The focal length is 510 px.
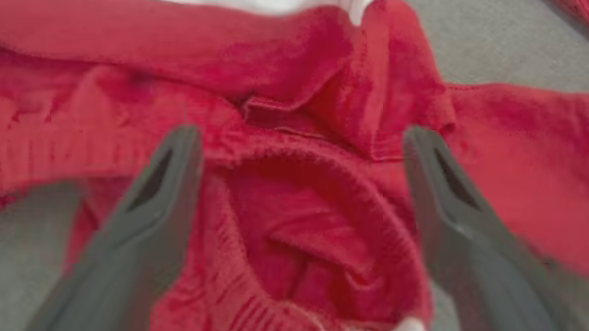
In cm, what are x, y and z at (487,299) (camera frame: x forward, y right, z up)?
(7.2, 2.7, -1.9)

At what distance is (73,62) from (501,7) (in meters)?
0.249

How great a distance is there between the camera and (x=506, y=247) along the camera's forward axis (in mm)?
76

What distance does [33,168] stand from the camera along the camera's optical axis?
13.9cm

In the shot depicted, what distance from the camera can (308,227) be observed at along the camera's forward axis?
155 millimetres

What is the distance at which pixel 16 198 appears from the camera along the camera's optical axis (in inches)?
7.08

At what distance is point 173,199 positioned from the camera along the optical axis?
0.284 feet

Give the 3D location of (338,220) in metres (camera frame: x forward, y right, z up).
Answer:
(0.154, 0.014, -0.016)

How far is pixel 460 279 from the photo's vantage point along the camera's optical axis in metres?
0.081

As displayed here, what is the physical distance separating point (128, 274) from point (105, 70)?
0.105 metres

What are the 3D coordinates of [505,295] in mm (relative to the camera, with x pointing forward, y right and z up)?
(71, 29, -18)

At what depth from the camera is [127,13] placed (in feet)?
0.487

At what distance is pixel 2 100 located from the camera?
5.87 inches

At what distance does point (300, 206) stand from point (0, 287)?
4.02 inches

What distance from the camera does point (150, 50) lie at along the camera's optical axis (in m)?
0.156
